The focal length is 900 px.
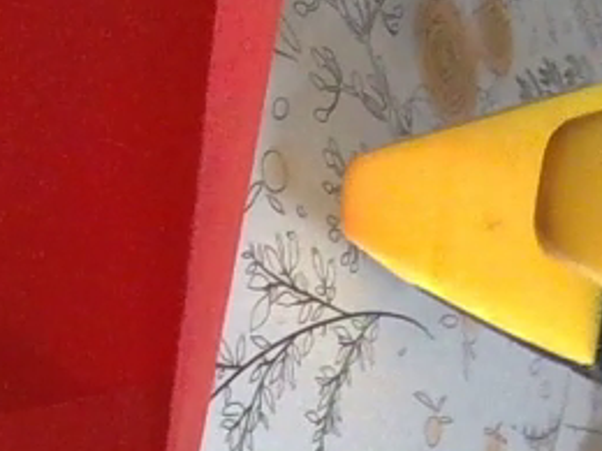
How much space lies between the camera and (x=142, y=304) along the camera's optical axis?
0.407ft

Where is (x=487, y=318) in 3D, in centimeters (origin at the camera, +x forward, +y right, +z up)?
(18.6, 3.6, -1.9)

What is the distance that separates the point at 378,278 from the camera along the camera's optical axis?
0.719ft

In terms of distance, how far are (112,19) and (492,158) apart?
8.3 cm

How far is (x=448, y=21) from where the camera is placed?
0.881 ft

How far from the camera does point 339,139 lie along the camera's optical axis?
0.689ft

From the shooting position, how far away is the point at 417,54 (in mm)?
249

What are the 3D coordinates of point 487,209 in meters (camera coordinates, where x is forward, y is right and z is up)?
(0.183, 0.035, 0.003)

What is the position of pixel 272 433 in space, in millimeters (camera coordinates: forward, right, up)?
(177, -6, -41)

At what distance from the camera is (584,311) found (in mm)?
190

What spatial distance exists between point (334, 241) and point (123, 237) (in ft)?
0.28

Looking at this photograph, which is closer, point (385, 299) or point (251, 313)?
point (251, 313)

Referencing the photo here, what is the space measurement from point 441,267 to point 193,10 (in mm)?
74

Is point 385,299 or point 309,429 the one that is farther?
point 385,299

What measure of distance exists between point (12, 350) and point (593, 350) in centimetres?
12.3

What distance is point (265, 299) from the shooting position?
179 mm

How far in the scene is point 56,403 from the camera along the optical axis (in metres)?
0.11

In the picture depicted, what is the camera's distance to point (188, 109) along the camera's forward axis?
0.14 meters

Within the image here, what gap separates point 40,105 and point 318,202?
0.09 meters
